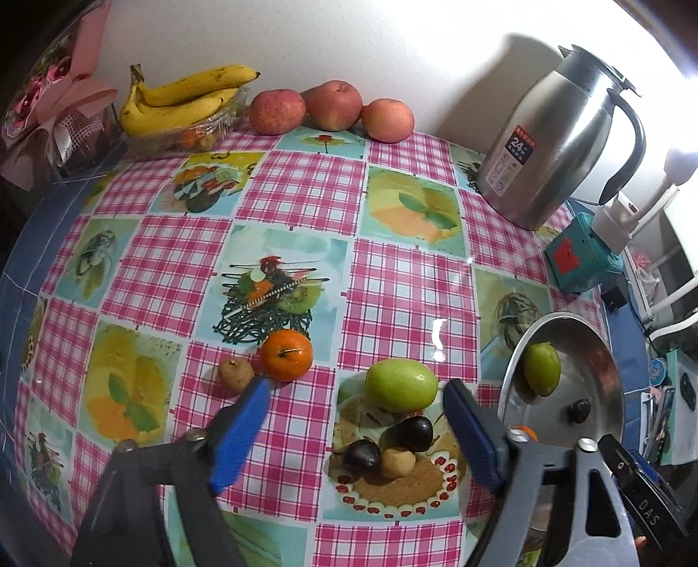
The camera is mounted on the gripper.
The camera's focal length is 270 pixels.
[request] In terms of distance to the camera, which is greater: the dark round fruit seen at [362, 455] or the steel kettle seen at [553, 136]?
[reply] steel kettle
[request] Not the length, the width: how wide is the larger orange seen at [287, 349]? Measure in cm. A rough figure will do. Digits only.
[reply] 4
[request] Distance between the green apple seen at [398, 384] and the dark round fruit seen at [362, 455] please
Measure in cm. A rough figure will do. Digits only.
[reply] 5
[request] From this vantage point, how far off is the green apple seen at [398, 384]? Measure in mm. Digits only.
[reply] 168
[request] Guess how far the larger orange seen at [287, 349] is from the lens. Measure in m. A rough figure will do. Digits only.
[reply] 0.17
